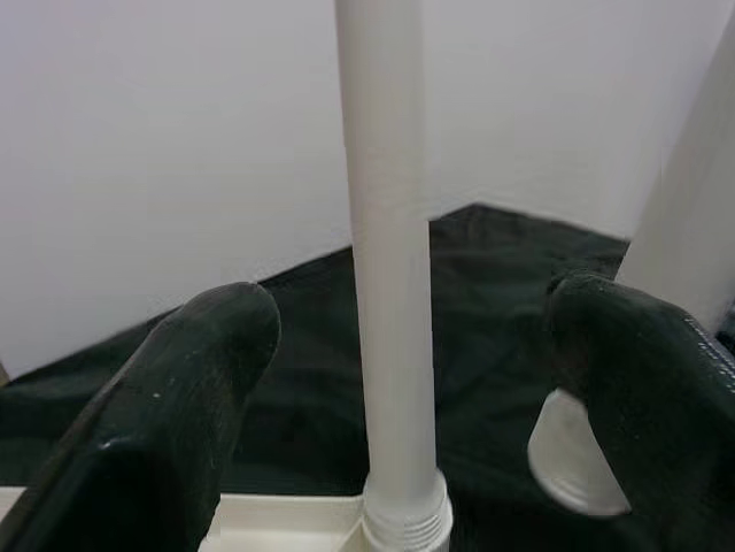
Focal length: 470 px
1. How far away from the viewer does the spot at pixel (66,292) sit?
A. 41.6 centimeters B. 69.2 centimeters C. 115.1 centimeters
A
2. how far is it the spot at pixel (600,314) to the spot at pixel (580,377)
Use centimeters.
1.3 centimeters
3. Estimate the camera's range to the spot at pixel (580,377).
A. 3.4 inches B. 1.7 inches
A
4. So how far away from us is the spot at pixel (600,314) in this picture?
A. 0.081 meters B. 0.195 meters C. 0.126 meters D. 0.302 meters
A
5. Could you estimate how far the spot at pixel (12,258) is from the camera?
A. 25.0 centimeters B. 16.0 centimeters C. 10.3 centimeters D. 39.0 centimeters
D
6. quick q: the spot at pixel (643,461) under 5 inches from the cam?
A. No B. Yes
B
